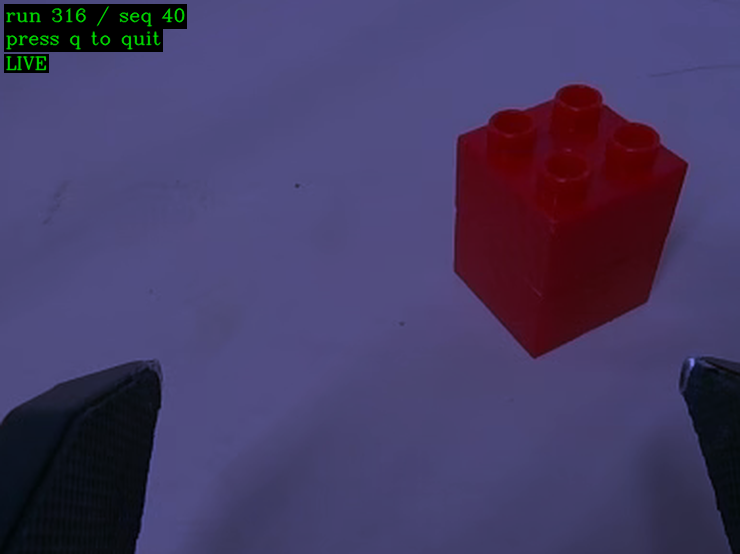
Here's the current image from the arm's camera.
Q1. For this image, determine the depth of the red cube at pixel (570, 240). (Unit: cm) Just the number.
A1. 13.0

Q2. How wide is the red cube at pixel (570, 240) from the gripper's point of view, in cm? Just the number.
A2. 4.8

